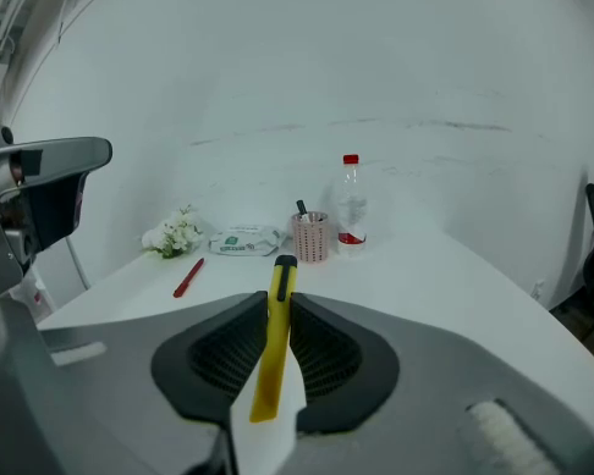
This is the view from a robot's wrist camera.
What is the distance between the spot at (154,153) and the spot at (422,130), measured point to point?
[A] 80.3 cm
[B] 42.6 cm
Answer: [A]
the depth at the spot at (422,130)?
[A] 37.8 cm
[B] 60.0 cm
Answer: [A]
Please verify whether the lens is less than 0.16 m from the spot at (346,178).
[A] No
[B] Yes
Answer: [A]
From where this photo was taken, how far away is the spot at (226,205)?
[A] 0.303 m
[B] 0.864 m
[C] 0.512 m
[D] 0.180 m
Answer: [C]
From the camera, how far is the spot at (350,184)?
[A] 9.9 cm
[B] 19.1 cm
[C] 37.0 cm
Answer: [C]
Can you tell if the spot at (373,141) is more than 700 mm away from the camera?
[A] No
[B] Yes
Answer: [A]
